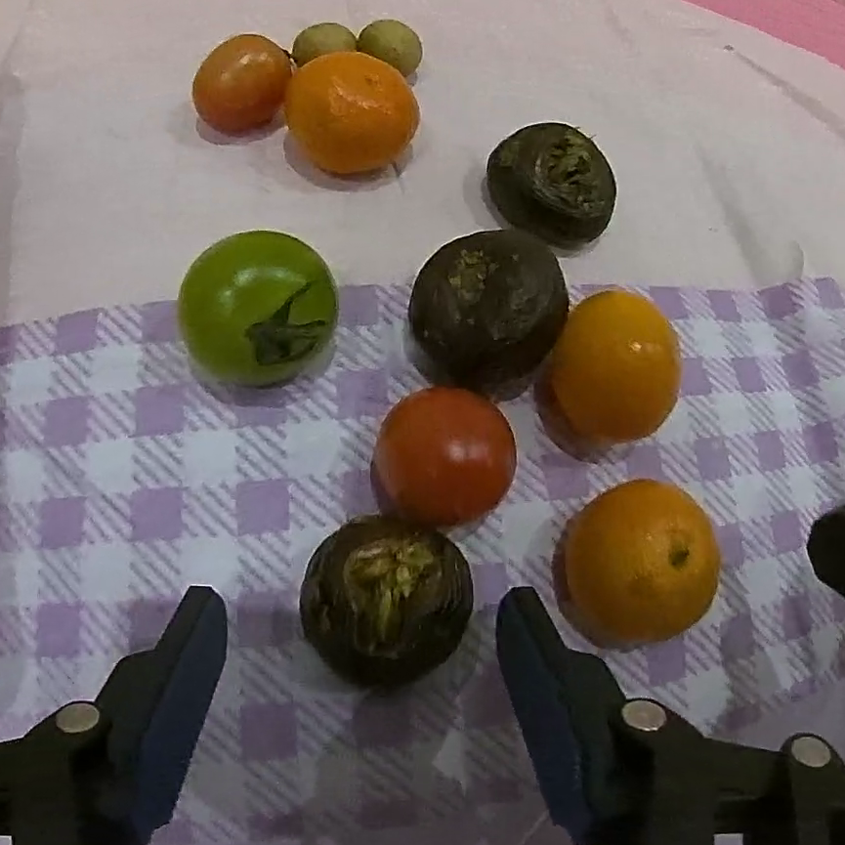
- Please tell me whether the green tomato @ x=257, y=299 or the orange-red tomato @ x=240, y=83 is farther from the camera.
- the orange-red tomato
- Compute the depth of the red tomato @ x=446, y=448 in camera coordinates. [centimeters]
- approx. 12 cm
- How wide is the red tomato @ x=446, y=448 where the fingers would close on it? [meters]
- approx. 0.03 m
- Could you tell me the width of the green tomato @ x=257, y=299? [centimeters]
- approx. 4 cm
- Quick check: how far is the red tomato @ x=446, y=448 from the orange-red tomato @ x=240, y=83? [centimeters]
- approx. 13 cm
